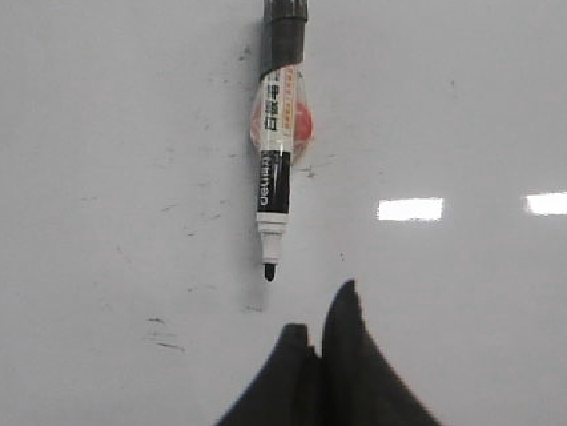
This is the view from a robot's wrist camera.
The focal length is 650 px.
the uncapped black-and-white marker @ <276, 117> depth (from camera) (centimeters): 30
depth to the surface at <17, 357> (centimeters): 32
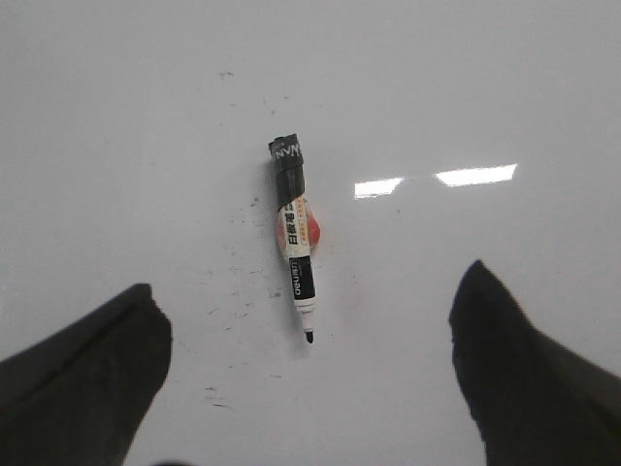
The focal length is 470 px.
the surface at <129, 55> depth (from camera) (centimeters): 35
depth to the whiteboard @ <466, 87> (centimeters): 34
